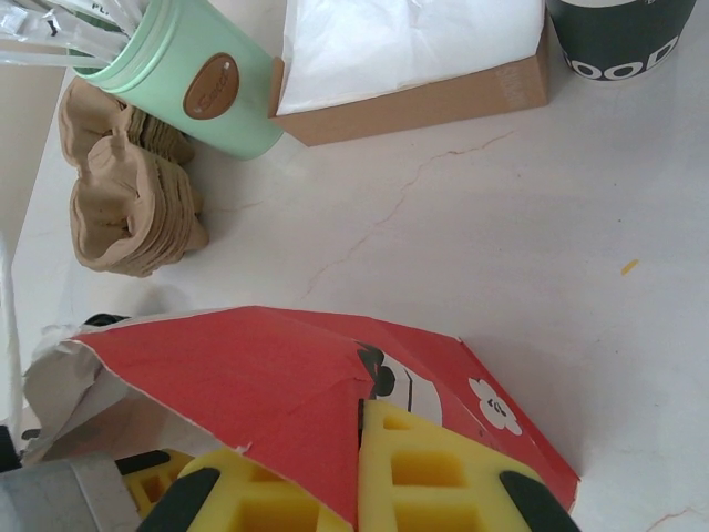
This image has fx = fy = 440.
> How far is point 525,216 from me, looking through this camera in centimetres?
roughly 29.4 centimeters
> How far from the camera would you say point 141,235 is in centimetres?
roughly 36.1 centimeters
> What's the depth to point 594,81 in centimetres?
roughly 28.7 centimeters
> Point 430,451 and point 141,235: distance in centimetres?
roughly 35.1 centimeters
